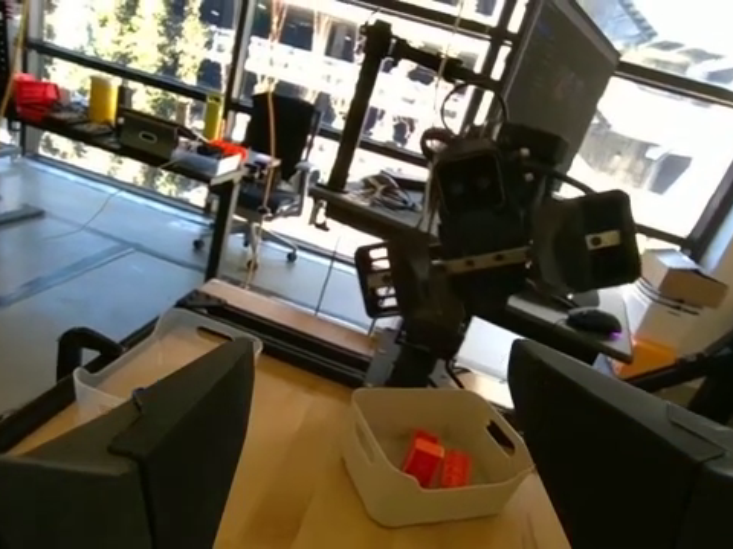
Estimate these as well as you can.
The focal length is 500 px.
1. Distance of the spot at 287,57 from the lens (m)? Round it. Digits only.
3.25
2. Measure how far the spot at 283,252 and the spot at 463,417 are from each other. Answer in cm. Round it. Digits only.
294
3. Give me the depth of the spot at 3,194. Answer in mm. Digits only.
2991
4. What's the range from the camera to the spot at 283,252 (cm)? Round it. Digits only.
350
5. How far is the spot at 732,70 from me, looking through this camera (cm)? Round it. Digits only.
304
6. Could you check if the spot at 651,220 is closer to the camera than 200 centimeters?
No.
